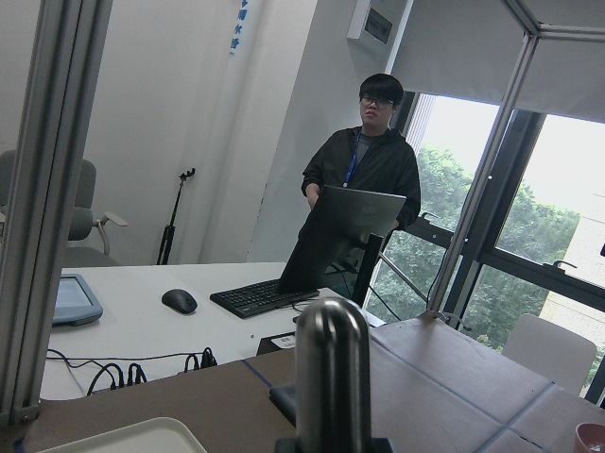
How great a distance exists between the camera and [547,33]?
122.6cm

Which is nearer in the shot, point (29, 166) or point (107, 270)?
point (29, 166)

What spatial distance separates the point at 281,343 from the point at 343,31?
1.983 metres

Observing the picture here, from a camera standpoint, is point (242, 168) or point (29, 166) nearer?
point (29, 166)

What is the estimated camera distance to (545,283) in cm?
249.4

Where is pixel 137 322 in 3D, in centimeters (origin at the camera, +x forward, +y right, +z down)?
(109.8, -41.3, 23.3)

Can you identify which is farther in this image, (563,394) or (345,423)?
(563,394)

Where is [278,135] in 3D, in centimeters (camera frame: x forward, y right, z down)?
(238.8, -13.3, -51.0)

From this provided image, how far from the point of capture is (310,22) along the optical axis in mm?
2257

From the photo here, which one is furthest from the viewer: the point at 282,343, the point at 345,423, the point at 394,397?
the point at 282,343

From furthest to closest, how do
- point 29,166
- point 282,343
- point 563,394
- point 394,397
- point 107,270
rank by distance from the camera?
1. point 107,270
2. point 563,394
3. point 282,343
4. point 394,397
5. point 29,166

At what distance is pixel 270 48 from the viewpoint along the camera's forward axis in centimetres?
242.0

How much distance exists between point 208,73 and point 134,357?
213.7 centimetres

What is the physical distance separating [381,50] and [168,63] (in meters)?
1.280

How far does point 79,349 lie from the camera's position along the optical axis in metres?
0.928

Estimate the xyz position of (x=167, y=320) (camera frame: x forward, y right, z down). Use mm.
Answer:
(1151, -354, 240)

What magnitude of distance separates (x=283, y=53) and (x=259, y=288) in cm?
143.3

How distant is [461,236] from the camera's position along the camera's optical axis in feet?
4.451

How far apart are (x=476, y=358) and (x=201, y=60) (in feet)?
7.543

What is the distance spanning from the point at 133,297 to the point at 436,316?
92.9 centimetres

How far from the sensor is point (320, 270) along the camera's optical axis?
4.131ft

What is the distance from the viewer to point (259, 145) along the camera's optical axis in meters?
2.484

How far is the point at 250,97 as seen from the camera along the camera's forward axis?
8.261 ft
